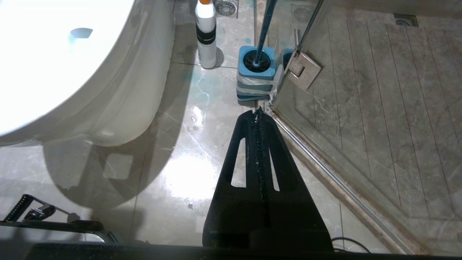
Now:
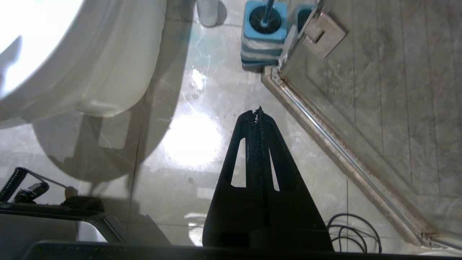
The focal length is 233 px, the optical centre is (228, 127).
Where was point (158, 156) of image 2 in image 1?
[160, 183]
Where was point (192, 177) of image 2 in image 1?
[192, 203]
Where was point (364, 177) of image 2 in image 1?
[355, 200]
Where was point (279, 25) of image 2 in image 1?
[269, 65]
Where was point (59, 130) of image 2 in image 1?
[68, 159]
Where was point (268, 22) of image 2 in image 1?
[259, 62]
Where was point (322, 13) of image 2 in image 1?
[301, 53]
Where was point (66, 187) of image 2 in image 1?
[69, 214]
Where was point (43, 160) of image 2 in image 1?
[50, 188]
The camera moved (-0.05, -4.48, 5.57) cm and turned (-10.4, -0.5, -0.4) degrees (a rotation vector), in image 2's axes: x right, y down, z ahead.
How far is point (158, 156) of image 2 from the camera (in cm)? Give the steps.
In image 1: (160, 183)
Lens distortion: small
Without the rotation = (160, 183) rotated by (10.4, 0.5, 0.4) degrees = (164, 139)
Parallax in y = 139 - 156 = -17 px
Pixels from centre = 139 - 127 = 12 px
Depth = (focal length * move down - pixels from centre * move ahead) / parallax = (233 * (-4.48) - 12 * 5.57) / (-17) = (-1043.84 - 66.84) / (-17) = -1110.68 / (-17) = 65.3 cm
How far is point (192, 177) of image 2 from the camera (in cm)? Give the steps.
In image 1: (192, 203)
Lens distortion: small
Without the rotation = (192, 203) rotated by (10.4, 0.5, 0.4) degrees = (195, 158)
Parallax in y = 158 - 177 = -19 px
Pixels from centre = 158 - 127 = 31 px
Depth = (focal length * move down - pixels from centre * move ahead) / parallax = (233 * (-4.48) - 31 * 5.57) / (-19) = (-1043.84 - 172.67) / (-19) = -1216.51 / (-19) = 64.0 cm
